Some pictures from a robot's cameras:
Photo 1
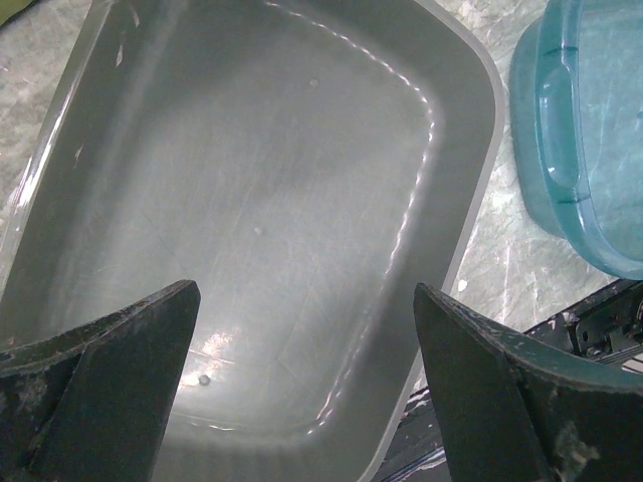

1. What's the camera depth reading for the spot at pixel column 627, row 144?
about 38.6 cm
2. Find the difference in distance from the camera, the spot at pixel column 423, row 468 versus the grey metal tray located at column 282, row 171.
about 5.7 cm
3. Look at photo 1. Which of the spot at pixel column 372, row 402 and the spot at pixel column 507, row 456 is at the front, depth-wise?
the spot at pixel column 507, row 456
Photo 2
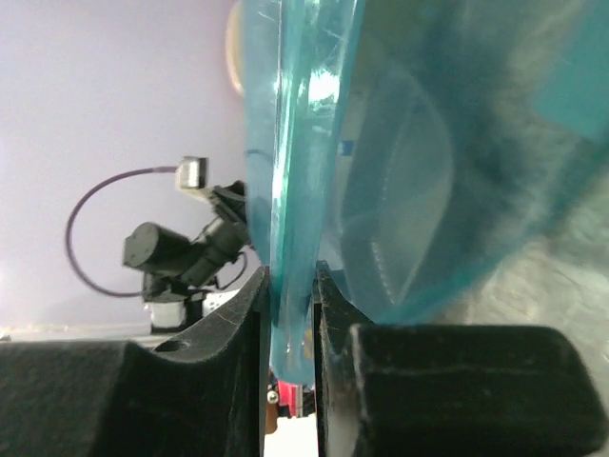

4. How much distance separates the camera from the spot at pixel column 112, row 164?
about 84.0 cm
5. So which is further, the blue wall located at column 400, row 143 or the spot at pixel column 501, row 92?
the blue wall located at column 400, row 143
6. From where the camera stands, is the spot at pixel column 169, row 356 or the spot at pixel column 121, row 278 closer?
the spot at pixel column 169, row 356
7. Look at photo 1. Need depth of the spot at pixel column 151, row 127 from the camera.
about 26.6 cm
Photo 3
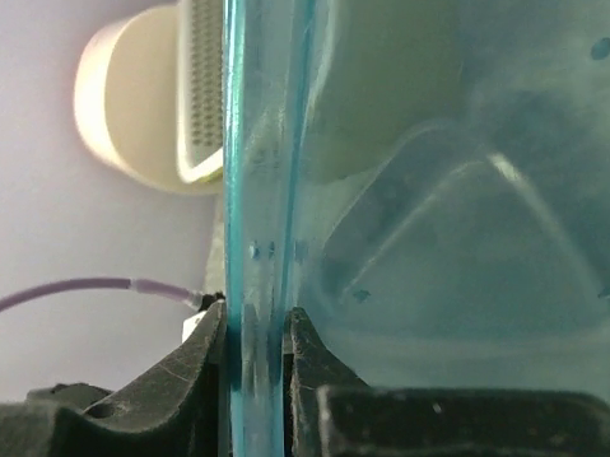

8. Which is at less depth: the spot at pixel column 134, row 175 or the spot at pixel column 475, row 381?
the spot at pixel column 475, row 381
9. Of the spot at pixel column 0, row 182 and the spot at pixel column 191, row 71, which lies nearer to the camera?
the spot at pixel column 191, row 71
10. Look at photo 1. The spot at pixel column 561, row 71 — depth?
about 25.8 cm
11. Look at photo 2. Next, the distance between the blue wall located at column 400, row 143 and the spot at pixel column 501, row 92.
about 9.9 cm
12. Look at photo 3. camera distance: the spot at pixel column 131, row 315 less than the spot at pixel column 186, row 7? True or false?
false
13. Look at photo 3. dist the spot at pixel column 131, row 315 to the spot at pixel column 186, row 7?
about 51.7 cm
